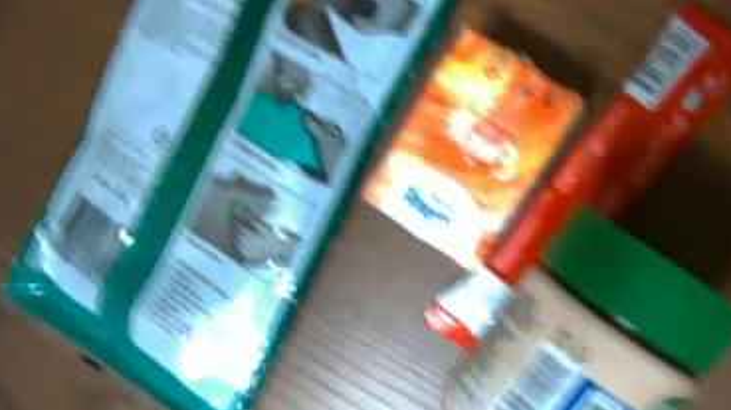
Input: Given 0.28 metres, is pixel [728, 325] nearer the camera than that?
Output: Yes
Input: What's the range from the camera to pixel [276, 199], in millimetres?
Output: 270 millimetres
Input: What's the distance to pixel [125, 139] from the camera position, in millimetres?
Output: 301 millimetres
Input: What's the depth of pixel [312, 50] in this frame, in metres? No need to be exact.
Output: 0.26 metres
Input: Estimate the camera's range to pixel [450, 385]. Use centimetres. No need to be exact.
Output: 21 centimetres
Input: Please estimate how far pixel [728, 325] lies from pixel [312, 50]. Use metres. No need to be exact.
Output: 0.18 metres
